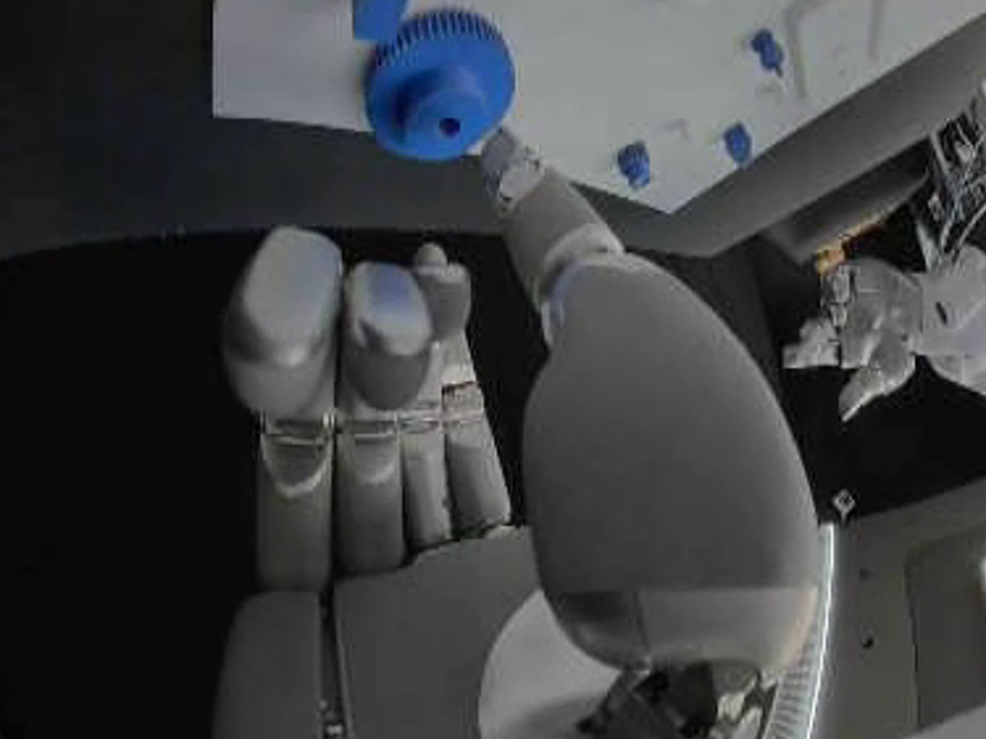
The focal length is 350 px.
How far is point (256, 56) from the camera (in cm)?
8.8
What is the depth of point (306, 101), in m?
0.113
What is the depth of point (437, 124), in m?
0.124
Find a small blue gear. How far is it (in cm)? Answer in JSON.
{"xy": [445, 80], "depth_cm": 11.0}
